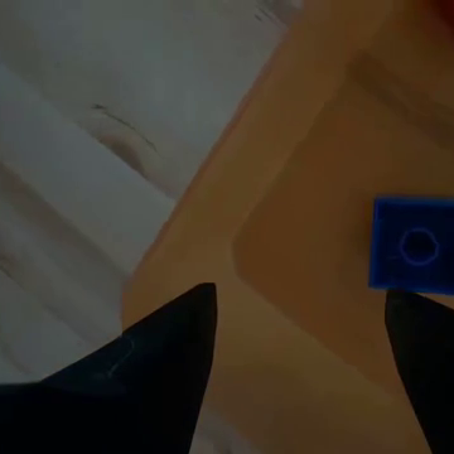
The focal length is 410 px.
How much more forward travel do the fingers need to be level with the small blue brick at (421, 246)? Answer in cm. 3.4 centimetres
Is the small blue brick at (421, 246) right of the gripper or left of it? right
